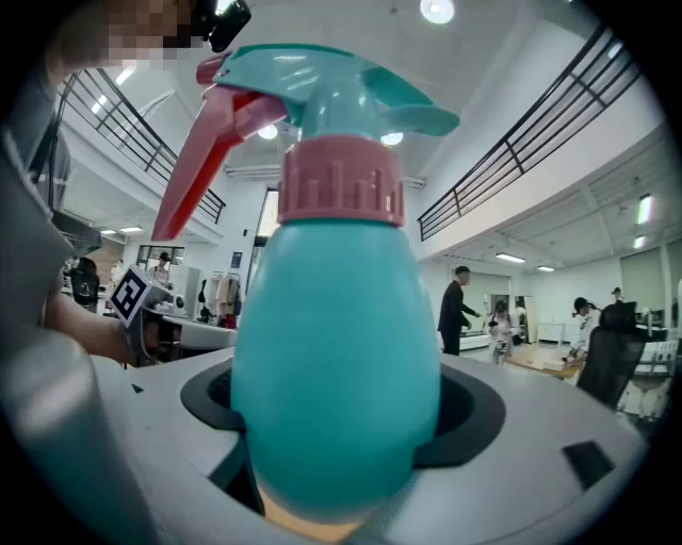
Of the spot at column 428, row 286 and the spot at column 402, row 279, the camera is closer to the spot at column 402, row 279.
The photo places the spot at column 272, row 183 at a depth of 4.20 meters.
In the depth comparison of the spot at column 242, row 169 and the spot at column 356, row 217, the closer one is the spot at column 356, row 217.
